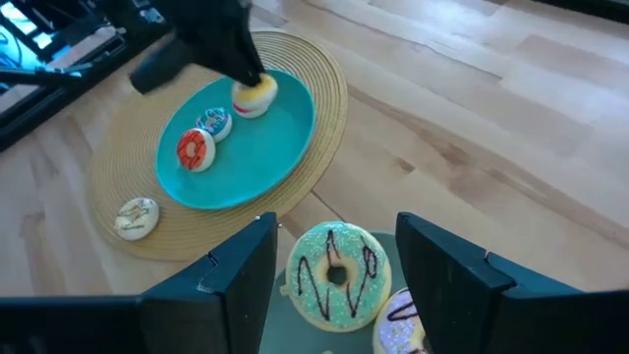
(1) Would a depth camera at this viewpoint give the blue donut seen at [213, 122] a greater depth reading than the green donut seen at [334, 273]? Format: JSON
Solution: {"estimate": "yes"}
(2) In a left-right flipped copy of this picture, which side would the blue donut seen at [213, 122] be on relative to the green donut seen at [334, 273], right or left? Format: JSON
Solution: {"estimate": "right"}
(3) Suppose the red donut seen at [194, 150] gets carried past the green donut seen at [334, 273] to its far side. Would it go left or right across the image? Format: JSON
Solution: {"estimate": "right"}
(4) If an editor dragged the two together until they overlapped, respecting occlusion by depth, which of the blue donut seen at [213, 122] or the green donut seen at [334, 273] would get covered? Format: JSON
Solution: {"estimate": "the blue donut"}
